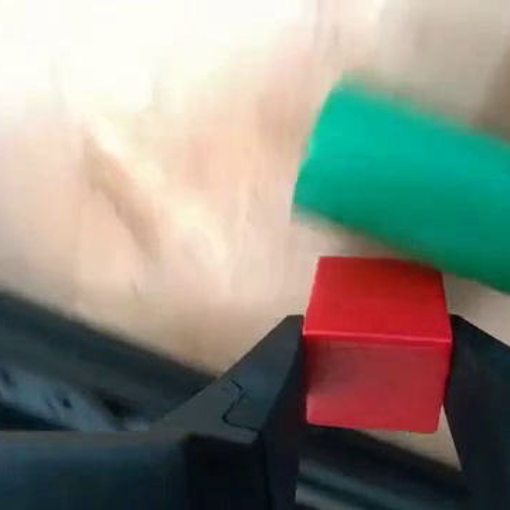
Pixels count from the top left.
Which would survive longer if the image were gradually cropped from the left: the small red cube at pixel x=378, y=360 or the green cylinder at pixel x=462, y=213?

the green cylinder

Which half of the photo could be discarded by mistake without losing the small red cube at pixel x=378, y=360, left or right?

left

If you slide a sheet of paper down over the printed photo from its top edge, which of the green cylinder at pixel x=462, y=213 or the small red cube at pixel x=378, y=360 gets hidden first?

the green cylinder

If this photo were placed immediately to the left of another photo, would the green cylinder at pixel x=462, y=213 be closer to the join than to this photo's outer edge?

yes

